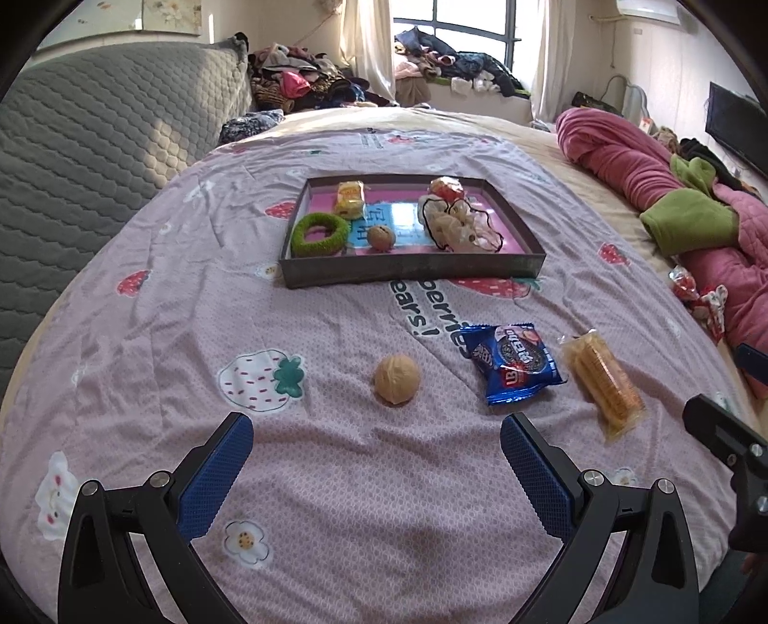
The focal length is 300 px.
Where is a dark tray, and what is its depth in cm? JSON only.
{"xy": [413, 270], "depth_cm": 30.8}
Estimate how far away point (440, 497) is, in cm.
15.9
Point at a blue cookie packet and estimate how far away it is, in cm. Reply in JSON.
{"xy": [515, 361], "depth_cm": 20.4}
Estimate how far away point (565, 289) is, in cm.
29.9
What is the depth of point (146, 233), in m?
0.389
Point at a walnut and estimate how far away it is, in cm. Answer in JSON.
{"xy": [397, 379], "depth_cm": 20.5}
